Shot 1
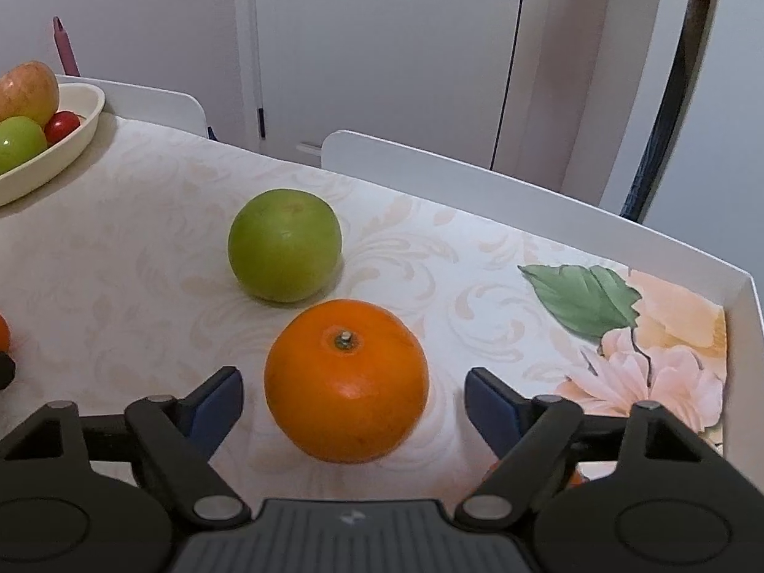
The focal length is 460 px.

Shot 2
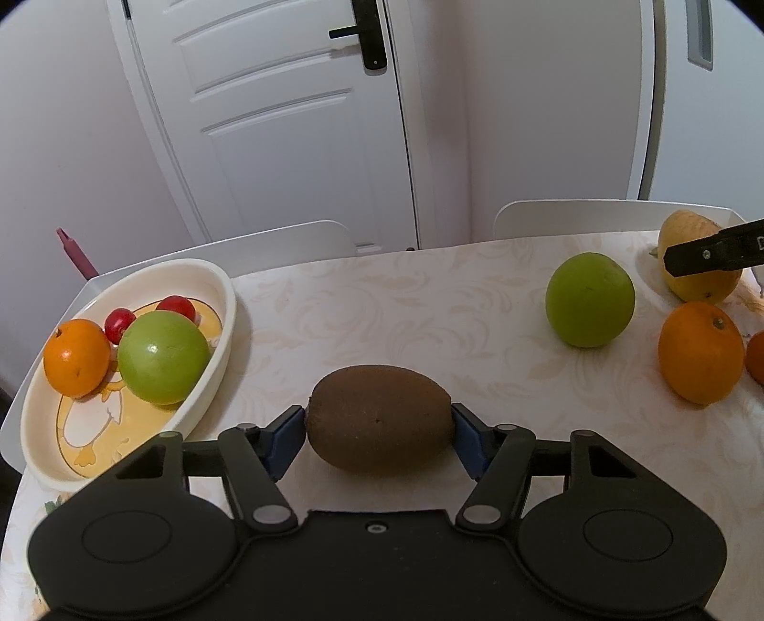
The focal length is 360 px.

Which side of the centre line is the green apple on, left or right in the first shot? left
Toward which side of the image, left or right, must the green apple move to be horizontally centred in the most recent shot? right
